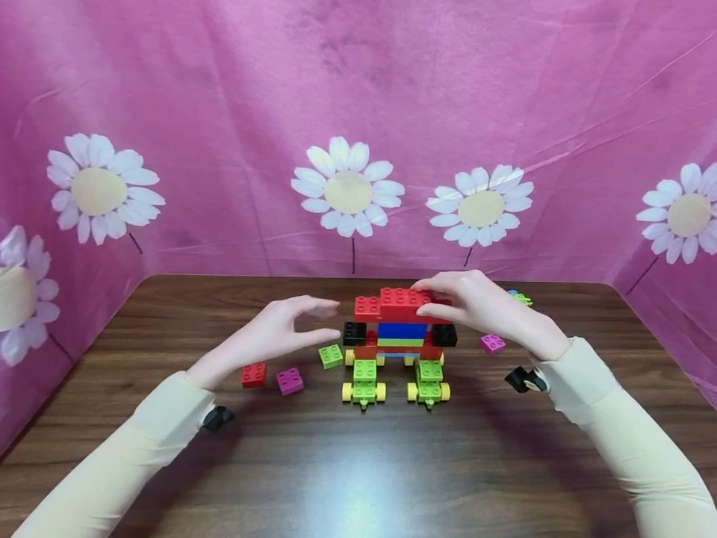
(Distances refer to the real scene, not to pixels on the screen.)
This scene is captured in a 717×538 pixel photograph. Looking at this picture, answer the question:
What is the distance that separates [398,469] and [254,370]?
0.832 ft

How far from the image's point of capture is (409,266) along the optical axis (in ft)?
2.25

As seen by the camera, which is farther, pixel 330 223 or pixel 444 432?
pixel 330 223

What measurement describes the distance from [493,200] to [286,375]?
45.0cm

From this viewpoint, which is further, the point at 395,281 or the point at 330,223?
the point at 395,281

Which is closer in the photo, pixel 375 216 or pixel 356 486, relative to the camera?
pixel 356 486

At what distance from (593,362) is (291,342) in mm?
326

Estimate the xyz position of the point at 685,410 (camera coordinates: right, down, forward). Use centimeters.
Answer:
(50.8, 24.4, 48.1)

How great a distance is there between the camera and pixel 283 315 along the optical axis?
41.8 centimetres

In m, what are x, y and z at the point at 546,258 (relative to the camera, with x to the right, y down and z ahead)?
(0.389, -0.025, 0.676)

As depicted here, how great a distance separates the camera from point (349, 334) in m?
0.47

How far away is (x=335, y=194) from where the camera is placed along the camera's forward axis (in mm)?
572

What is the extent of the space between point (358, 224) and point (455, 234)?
0.591ft

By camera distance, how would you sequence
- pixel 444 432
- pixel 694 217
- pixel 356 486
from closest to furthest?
1. pixel 356 486
2. pixel 444 432
3. pixel 694 217

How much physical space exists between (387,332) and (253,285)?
1.255 feet

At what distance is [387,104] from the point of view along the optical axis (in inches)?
18.31

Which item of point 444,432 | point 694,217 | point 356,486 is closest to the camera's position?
point 356,486

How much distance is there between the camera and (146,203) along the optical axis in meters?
0.62

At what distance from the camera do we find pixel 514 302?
0.36 m

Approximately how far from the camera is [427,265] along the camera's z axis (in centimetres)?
68.3

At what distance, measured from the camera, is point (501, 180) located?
531 millimetres

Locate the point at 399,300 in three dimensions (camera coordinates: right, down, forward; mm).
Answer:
(52, 43, 422)

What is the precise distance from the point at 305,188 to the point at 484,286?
0.34m
